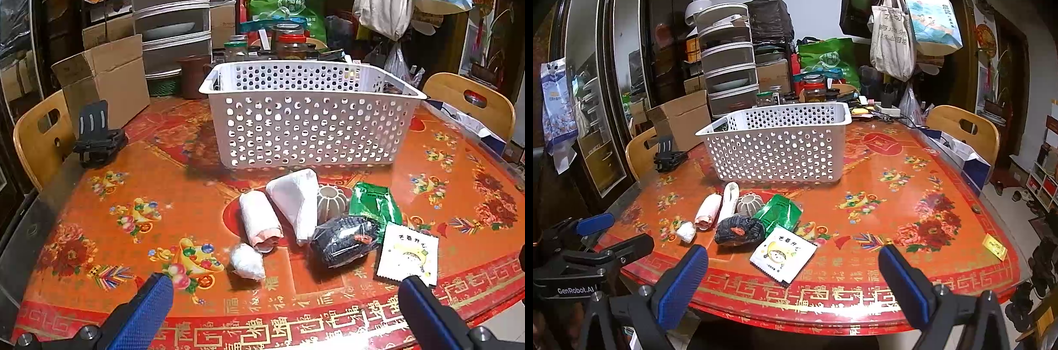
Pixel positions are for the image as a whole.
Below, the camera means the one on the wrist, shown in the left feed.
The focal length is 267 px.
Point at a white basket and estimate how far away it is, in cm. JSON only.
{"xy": [306, 116], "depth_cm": 31.2}
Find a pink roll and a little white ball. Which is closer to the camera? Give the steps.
Pink roll: pixel (259, 218), depth ≈ 26.6 cm
Little white ball: pixel (246, 261), depth ≈ 22.7 cm
Compare the depths: 22.7 < 26.6
Closer: little white ball
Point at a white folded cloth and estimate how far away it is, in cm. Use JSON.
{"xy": [298, 198], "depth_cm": 27.1}
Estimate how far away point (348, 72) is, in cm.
46.6
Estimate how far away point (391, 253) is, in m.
0.247
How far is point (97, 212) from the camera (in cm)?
30.3
